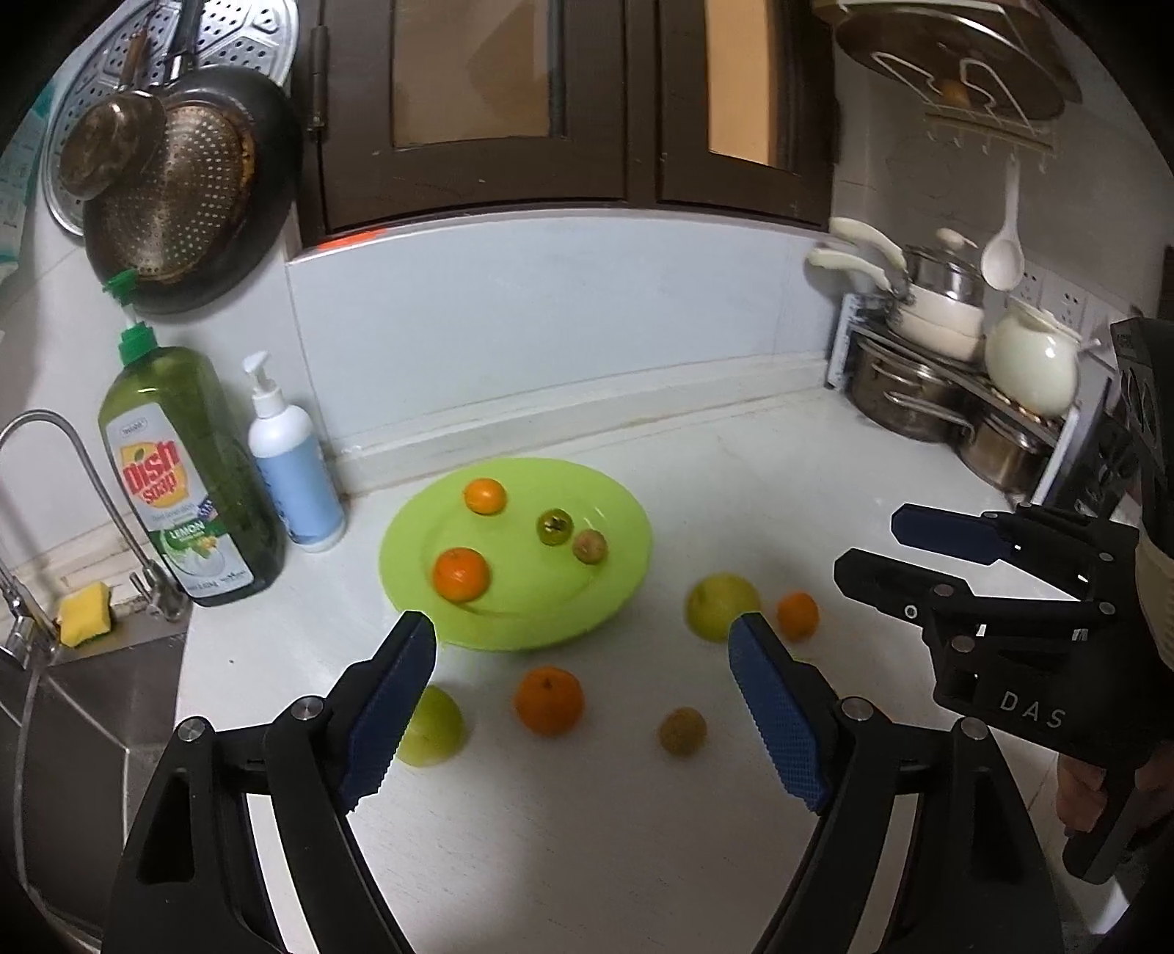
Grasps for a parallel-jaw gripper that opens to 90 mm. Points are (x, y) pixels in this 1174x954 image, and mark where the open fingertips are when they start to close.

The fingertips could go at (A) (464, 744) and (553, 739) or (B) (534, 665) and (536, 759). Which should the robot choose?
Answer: B

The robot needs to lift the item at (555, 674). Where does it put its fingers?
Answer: [[502, 715], [600, 702]]

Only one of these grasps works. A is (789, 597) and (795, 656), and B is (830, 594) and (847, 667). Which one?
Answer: A

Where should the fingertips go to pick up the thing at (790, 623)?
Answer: [[762, 608], [824, 641]]

